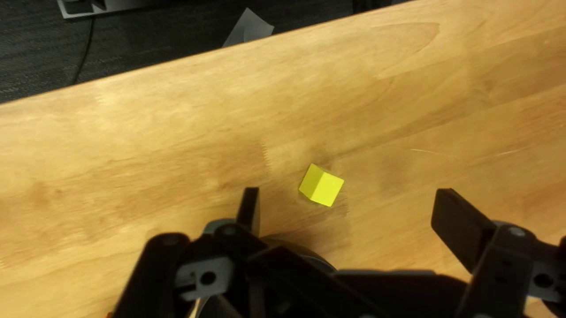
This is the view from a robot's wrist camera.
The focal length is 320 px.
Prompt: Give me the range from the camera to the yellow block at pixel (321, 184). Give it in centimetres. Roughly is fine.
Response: Close to 34 centimetres.

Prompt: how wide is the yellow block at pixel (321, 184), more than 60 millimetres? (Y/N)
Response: N

